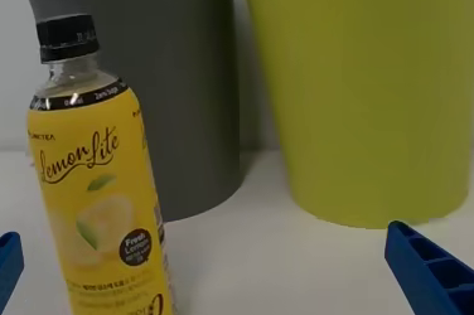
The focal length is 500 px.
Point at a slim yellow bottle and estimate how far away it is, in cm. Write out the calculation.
Pixel: (87, 143)
Edges: (46, 204), (152, 183)
Size in the image = √((152 - 46)² + (204 - 183)²) = 108 px
True size ≈ 5.8 cm
Depth = focal length × true size / size in the image = 500 × 5.8 / 108 = 26.9 cm
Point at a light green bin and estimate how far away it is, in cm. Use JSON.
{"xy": [371, 73], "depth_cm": 35.5}
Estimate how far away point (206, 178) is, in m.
0.46
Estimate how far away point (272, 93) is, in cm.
43.6
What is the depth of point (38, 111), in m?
0.26
